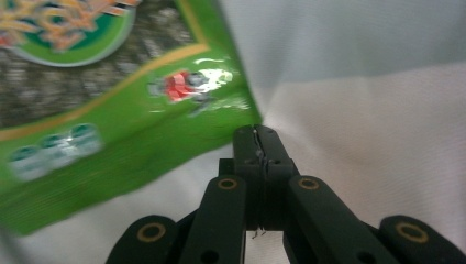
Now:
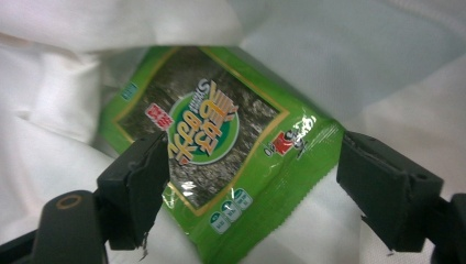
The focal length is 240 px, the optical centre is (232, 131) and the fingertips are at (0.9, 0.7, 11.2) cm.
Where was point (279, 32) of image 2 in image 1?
out of view
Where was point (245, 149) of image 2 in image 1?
[122, 71]
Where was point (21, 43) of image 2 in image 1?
out of view
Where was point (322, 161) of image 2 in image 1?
[220, 130]
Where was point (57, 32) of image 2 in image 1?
out of view
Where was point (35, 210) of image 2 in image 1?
out of view
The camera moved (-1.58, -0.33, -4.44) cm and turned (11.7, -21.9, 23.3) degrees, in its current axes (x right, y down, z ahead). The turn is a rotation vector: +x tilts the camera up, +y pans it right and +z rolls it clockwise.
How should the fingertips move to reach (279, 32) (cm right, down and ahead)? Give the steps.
Match in image 1: out of view, so can't triangulate
Estimated depth ~ 13.8 cm
Right of the camera = (x - centre x) * depth / focal length = (279 - 232) * 13.8 / 240 = 2.7 cm
Down from the camera = (y - centre y) * depth / focal length = (32 - 131) * 13.8 / 240 = -5.7 cm
From the fingertips = (right, down, depth) - fingertips = (2.7, -5.7, 13.8) - (0.9, 0.7, 11.2) = (1.8, -6.4, 2.6) cm
Between the fingers? no
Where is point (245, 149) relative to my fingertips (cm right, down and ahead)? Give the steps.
Match in image 1: (122, 71)
Lens distortion: small
Without the rotation = (122, 71) rotated by (-11.7, 21.9, -23.3) degrees = (216, 149)
Disparity in x = 216 - 245 = -29 px
Pixels from centre = 216 - 232 = -16 px
Depth = (focal length * move right - pixels from centre * move ahead) / disparity = (240 * (-1.58) - (-16) * (-4.44)) / (-29) = (-379.2 - 71.04) / (-29) = -450.24 / (-29) = 15.5 cm
Right of the camera = (x - centre x) * depth / focal length = (245 - 232) * 15.5 / 240 = 0.8 cm
Down from the camera = (y - centre y) * depth / focal length = (149 - 131) * 15.5 / 240 = 1.2 cm
From the fingertips = (right, down, depth) - fingertips = (0.8, 1.2, 15.5) - (0.9, 0.7, 11.2) = (-0.1, 0.5, 4.3) cm
Between the fingers? no
